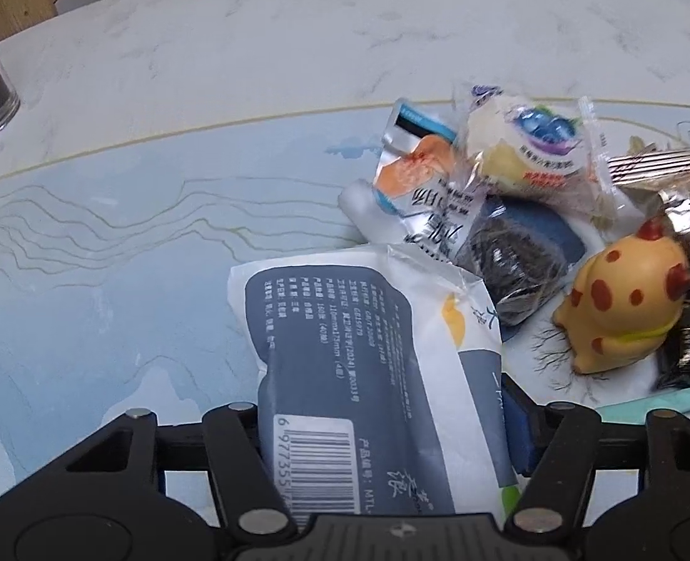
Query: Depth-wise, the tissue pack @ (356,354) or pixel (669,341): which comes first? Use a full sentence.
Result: Between the tissue pack @ (356,354) and pixel (669,341), the one closer to the camera is the tissue pack @ (356,354).
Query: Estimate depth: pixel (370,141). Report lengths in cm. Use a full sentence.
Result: The z-distance from the camera to pixel (370,141) is 23.9 cm.
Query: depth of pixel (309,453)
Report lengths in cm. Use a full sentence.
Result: Pixel (309,453) appears at a camera distance of 8.9 cm.
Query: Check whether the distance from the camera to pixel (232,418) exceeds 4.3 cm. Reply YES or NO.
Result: YES
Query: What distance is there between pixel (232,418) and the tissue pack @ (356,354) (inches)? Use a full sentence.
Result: The vector from pixel (232,418) to the tissue pack @ (356,354) has a length of 1.5 in.
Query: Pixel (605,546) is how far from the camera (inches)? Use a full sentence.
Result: Pixel (605,546) is at a depth of 1.6 in.
